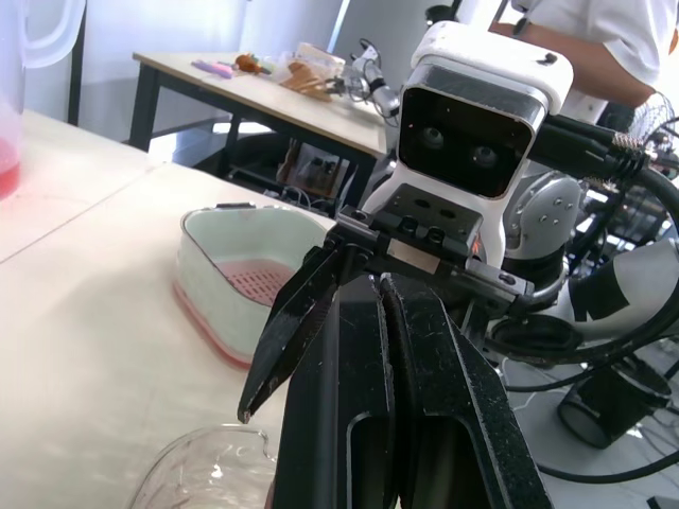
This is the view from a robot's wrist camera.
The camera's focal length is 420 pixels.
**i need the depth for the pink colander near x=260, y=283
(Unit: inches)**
15.9

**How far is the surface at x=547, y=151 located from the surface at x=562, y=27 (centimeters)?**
93.6

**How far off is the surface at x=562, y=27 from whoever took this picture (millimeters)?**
851

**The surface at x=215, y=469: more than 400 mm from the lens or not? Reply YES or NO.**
NO.

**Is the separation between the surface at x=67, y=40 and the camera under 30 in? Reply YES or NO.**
YES.

